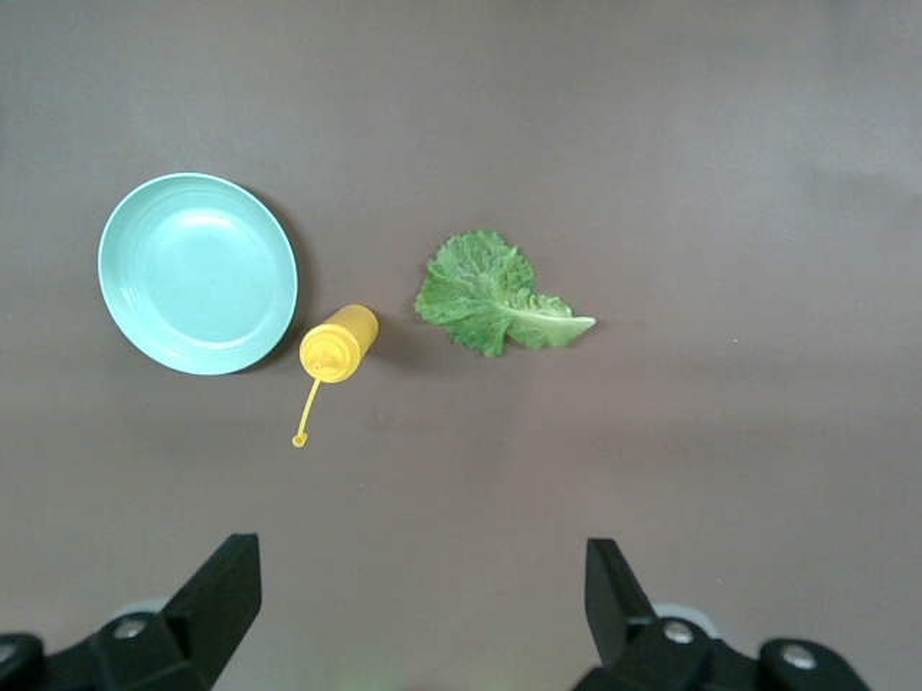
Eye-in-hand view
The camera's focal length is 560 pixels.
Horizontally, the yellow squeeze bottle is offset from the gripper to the left.
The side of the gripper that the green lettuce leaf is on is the right.
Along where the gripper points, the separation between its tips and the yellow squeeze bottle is 0.273 metres.
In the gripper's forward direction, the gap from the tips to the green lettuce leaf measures 0.398 metres.
